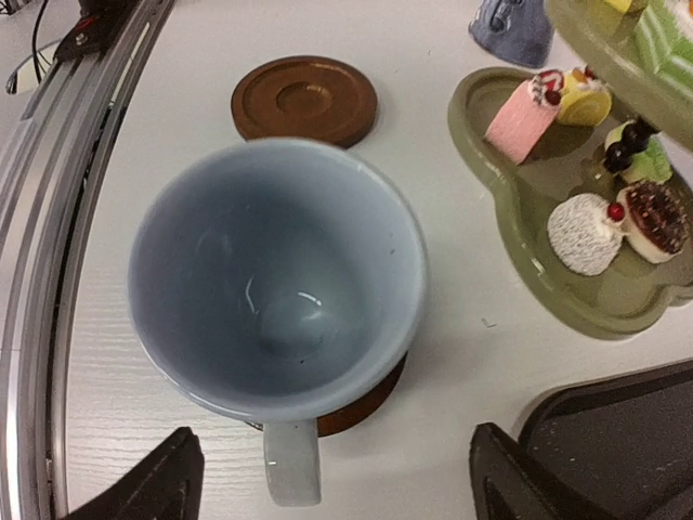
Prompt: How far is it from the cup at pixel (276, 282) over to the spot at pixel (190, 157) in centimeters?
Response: 14.3 cm

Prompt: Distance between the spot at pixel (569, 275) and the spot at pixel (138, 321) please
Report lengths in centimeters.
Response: 24.0 cm

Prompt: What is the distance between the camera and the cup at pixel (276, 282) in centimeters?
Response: 15.3 cm

